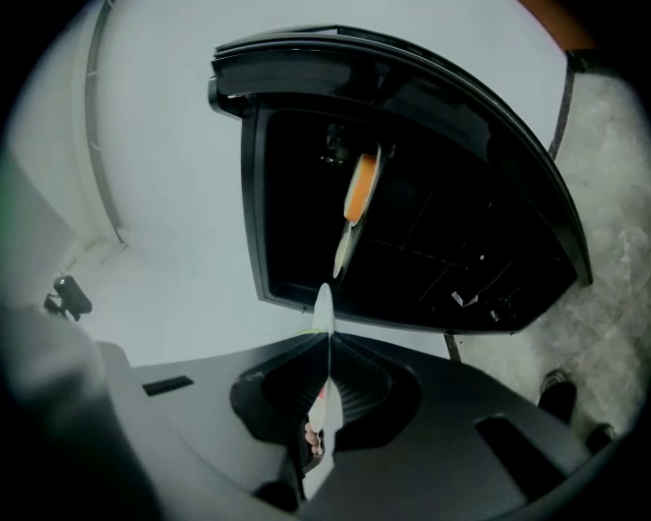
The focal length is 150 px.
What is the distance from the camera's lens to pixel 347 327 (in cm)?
68.1

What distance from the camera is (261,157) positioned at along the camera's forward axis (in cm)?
14.9

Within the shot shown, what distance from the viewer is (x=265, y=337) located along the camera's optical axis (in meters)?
0.56

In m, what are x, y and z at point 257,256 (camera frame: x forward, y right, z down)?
(0.251, -0.126, -0.005)

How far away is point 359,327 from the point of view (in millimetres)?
710

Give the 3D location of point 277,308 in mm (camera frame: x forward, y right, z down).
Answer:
(528, -194, 178)

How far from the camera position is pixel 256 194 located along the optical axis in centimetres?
18.1

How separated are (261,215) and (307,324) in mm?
513

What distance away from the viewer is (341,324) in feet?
2.20

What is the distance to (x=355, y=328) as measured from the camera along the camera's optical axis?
27.48 inches

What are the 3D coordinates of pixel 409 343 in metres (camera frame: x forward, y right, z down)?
(0.729, 0.430, 0.457)

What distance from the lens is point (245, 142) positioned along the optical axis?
0.446 ft

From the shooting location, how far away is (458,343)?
0.68 metres
